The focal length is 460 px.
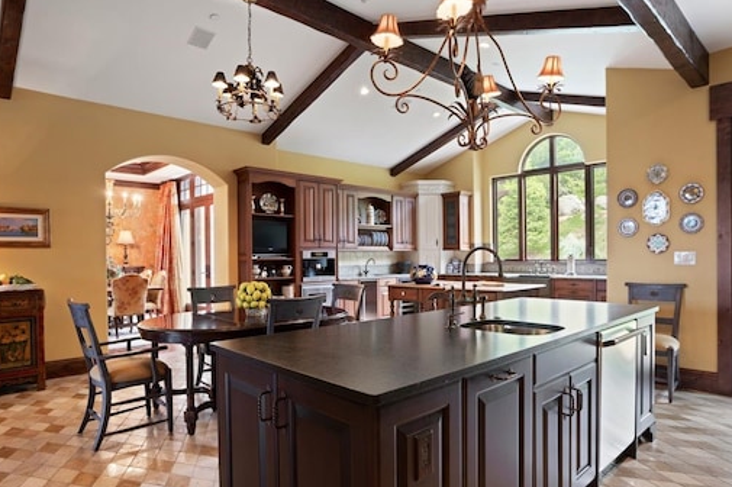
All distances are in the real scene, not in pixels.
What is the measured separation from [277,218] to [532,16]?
4116mm

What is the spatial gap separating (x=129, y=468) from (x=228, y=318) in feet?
3.98

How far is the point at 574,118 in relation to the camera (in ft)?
23.7

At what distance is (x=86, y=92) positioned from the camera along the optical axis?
16.5ft

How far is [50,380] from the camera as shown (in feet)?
15.5

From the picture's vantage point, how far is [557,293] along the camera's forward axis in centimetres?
672

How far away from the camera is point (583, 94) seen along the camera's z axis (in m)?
6.01

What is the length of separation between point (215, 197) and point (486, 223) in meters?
4.77

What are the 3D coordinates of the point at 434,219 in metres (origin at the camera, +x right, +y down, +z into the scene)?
(1.27, -0.44, 8.54)

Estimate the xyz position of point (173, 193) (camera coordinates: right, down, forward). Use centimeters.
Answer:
(-370, -95, 889)

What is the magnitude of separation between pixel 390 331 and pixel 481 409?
75cm

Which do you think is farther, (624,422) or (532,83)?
(532,83)

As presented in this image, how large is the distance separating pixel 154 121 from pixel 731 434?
6348 millimetres

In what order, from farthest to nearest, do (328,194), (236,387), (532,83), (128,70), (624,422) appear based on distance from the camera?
(328,194) > (532,83) > (128,70) > (624,422) > (236,387)

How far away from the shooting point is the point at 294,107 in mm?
5936

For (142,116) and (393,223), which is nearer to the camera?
(142,116)

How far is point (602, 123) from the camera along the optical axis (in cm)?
697

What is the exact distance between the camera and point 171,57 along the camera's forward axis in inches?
190

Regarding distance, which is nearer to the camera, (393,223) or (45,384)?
(45,384)

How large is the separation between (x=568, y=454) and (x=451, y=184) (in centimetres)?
691

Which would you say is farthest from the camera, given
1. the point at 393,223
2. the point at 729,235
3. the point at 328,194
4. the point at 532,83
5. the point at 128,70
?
the point at 393,223

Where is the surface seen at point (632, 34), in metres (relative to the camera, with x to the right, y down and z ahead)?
(2.36, -1.85, 4.09)

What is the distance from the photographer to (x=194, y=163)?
235 inches
